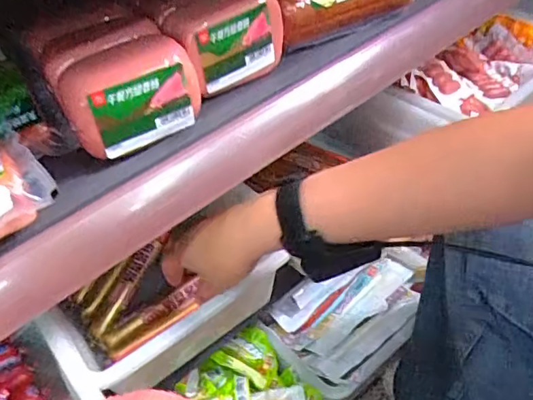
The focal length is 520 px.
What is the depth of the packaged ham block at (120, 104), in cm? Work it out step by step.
Edge pixels: (69, 121), (193, 65)
True size ≈ 10.2 cm
Size in the image = √((193 − 69)² + (121 − 65)²) = 136 px
Depth = focal length × true size ÷ size in the image = 520 × 10.2 ÷ 136 = 39.0 cm
